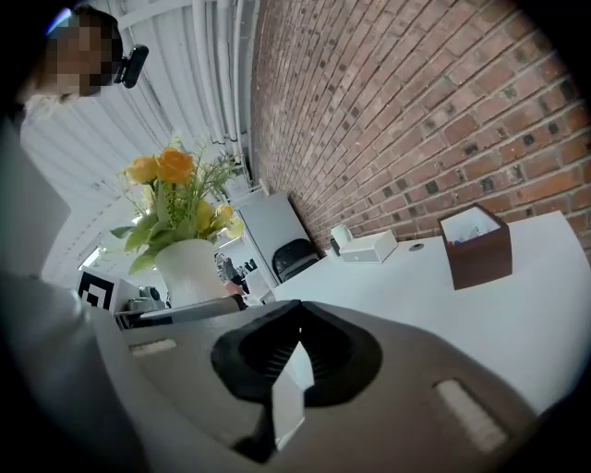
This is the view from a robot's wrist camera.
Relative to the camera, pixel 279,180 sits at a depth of 62.8 inches.
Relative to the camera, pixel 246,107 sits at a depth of 50.4 inches.
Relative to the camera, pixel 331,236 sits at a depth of 46.2 inches.
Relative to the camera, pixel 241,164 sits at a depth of 85.9 inches.
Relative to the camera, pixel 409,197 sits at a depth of 18.0 inches.
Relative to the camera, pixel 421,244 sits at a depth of 16.6 inches.
